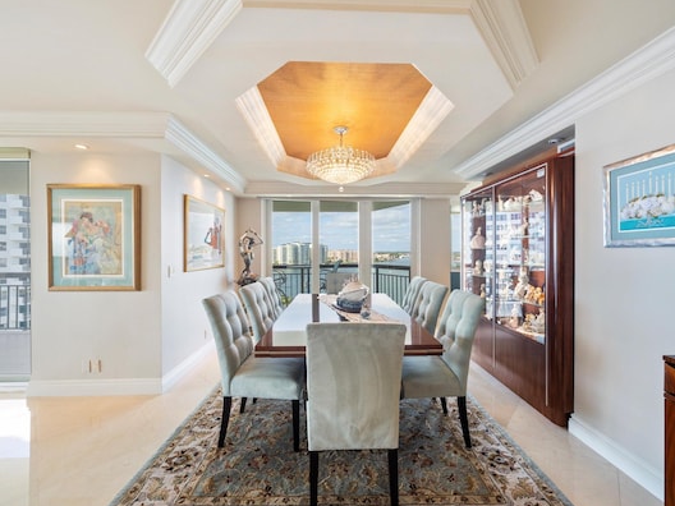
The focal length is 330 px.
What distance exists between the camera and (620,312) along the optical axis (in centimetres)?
203

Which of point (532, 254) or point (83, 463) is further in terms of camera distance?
point (532, 254)

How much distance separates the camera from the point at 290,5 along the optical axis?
53.1 inches

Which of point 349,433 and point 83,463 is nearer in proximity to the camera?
point 349,433

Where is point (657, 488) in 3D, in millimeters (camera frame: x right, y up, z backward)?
(1727, -1274, -1729)

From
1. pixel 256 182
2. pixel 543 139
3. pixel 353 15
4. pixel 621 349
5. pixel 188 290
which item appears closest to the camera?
pixel 353 15

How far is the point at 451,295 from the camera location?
8.32 ft

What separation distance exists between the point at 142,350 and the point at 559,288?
3638 mm

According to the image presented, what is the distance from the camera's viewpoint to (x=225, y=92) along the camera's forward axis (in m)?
2.04

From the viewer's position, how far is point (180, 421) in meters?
2.54

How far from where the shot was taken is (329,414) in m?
1.60

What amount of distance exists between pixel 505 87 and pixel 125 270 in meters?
3.40

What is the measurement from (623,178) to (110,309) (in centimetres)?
415

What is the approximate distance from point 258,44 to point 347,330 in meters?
1.42

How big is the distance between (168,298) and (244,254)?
5.79ft

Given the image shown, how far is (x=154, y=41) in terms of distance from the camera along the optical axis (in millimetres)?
1714

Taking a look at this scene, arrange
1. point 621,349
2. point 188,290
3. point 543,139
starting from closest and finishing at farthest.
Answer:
point 621,349
point 543,139
point 188,290

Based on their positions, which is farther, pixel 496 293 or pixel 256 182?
pixel 256 182

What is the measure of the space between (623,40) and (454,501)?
2.58m

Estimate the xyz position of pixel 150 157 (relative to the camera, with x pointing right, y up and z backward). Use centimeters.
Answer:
(-178, 90, -311)

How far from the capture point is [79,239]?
3.05 m

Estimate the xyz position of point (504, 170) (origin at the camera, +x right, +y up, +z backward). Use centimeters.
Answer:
(200, 98, -392)

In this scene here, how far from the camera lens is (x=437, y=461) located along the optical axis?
198 cm
